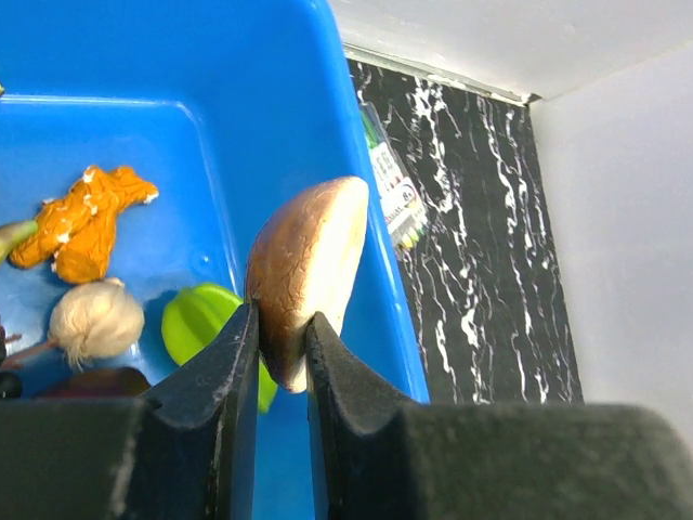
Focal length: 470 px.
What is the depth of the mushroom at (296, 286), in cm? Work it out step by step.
Physical size ~ 6.1 cm
Endpoints: (273, 377), (324, 182)
Size in pixels = sqrt((324 - 273)**2 + (377 - 182)**2) = 202 px
Distance = focal length * physical size / size in pixels = 470 * 6.1 / 202 = 14.2 cm
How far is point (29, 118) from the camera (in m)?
0.283
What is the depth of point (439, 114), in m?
0.543
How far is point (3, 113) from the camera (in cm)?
27.5
